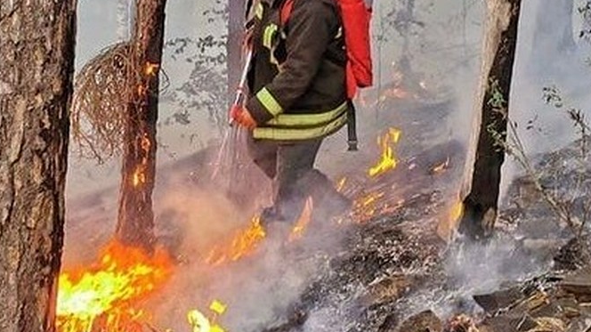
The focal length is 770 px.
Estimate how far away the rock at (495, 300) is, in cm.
462.9
